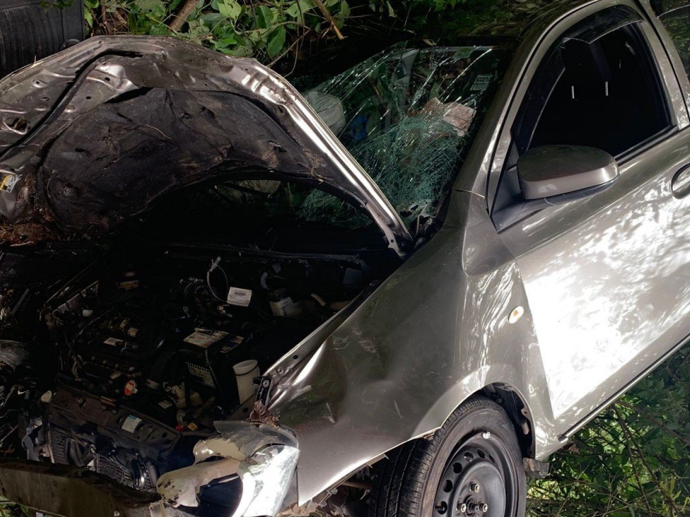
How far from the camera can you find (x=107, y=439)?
2.32 metres

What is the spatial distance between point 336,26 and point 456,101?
1.67 metres

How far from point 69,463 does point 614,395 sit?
2.15m

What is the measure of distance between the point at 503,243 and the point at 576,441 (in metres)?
2.26

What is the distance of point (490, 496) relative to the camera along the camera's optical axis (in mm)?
2512

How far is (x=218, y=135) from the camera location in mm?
2536

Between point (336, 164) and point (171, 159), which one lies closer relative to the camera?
point (336, 164)

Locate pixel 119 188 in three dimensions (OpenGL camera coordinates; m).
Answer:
(-0.89, 0.28, -2.95)

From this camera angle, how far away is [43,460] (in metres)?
2.60

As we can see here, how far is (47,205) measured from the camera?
2904 millimetres

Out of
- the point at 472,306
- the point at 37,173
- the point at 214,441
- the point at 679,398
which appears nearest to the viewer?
the point at 214,441

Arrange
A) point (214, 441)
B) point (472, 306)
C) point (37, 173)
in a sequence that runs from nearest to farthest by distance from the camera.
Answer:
point (214, 441), point (472, 306), point (37, 173)

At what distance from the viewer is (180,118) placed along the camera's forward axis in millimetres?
2535

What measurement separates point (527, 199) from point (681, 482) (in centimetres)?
239

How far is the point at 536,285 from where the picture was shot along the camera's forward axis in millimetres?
2467

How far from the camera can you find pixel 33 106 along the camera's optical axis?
7.78ft

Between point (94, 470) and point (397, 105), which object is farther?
point (397, 105)

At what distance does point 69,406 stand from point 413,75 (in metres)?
1.78

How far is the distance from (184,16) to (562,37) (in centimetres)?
194

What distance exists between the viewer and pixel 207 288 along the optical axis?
2.58 metres

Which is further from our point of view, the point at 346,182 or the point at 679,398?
the point at 679,398

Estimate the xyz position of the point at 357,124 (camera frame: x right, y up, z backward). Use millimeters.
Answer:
(55, 526, -2824)

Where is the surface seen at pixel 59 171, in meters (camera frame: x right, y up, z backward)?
(-1.06, 0.32, -2.77)
